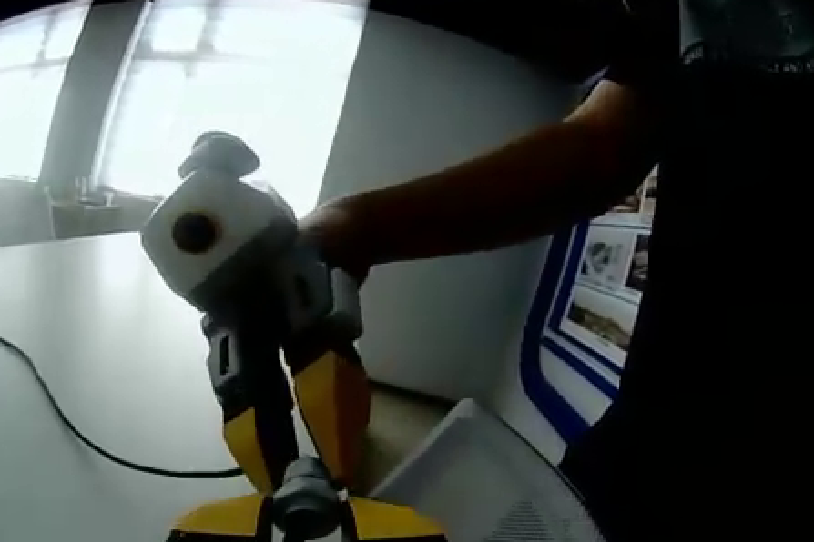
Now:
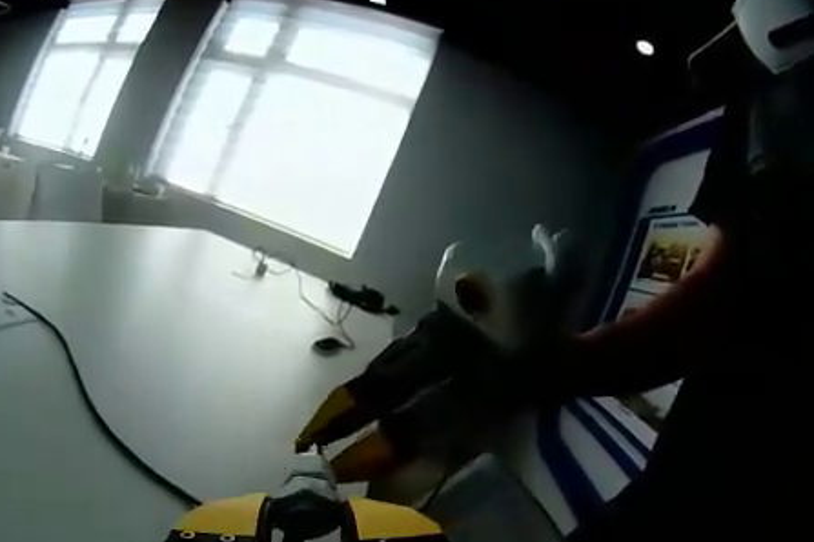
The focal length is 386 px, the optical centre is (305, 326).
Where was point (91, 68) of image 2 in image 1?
[24, 89]
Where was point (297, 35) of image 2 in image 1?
[224, 23]
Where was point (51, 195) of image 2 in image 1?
[2, 223]
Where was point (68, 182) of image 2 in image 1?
[17, 207]
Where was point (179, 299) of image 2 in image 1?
[140, 301]
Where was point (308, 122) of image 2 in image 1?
[246, 107]
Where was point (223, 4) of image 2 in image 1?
[146, 4]
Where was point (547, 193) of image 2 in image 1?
[494, 142]
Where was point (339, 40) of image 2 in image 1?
[266, 22]
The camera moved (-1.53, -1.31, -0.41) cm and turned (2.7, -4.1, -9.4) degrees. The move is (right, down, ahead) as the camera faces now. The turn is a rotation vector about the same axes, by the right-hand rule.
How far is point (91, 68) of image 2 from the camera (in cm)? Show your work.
In image 1: (24, 89)
Lens distortion: too large to triangulate
Estimated depth ≈ 275.8 cm
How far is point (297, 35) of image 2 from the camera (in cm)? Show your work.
In image 1: (224, 23)
Lens distortion: too large to triangulate
Estimated depth ≈ 225.8 cm
